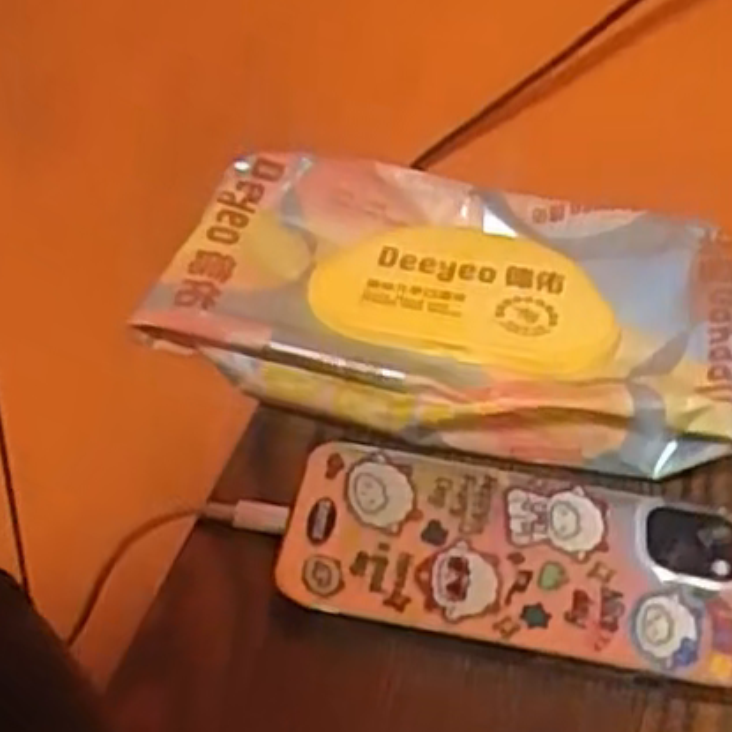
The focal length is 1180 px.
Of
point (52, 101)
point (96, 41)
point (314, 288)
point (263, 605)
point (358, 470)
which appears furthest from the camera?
point (52, 101)

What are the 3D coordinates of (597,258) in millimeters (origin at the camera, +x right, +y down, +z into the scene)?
(90, -42, 469)

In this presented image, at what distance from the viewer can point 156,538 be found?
0.389m

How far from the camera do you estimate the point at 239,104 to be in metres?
0.548

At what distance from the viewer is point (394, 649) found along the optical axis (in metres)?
0.354

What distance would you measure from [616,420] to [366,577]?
103 millimetres

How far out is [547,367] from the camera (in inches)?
16.40

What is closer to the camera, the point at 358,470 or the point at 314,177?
the point at 358,470

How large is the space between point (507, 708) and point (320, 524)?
0.084m

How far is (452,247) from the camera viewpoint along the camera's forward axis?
0.456 meters

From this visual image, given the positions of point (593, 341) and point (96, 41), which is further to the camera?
point (96, 41)

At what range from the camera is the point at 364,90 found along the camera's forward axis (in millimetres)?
508

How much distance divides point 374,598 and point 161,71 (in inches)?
11.09

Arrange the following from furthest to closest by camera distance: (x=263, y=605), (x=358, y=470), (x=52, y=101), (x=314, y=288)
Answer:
(x=52, y=101)
(x=314, y=288)
(x=358, y=470)
(x=263, y=605)

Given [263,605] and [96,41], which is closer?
[263,605]

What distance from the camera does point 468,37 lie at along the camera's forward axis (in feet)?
1.385

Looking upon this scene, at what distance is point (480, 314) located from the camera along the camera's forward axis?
43.2cm

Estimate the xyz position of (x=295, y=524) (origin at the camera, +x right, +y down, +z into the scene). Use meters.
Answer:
(-0.023, 0.052, 0.380)

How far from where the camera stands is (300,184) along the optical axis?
0.476 m

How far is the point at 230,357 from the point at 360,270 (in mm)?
64

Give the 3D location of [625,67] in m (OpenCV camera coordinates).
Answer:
(0.100, -0.115, 0.471)

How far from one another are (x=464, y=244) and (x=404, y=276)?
2.8cm

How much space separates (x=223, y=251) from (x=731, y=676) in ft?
0.764
